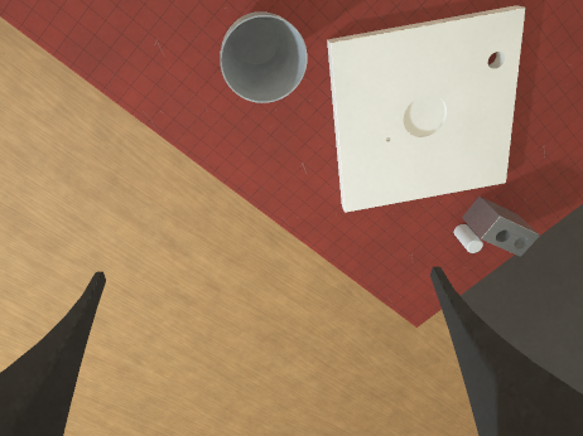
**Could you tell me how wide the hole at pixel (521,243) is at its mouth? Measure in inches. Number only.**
0.7

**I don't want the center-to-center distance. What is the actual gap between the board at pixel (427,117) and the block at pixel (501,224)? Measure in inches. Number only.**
0.9

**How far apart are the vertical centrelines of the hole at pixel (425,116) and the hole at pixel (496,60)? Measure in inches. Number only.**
3.6

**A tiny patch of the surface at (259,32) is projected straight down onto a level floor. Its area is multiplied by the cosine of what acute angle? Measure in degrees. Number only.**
0

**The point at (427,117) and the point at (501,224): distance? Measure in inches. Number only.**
6.4

